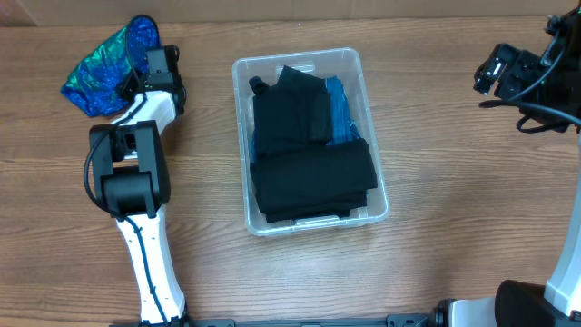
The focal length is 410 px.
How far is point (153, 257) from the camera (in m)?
0.633
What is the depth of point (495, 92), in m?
0.542
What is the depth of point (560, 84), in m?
0.458
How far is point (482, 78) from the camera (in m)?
0.557
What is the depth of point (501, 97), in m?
0.536
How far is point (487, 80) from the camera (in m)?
0.558
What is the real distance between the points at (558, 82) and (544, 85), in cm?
2.5
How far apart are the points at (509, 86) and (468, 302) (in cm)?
32.7
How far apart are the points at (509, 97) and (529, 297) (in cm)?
25.1
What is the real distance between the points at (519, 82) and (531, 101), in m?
0.032
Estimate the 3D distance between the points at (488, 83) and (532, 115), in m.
0.070
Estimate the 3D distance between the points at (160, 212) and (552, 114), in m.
0.566
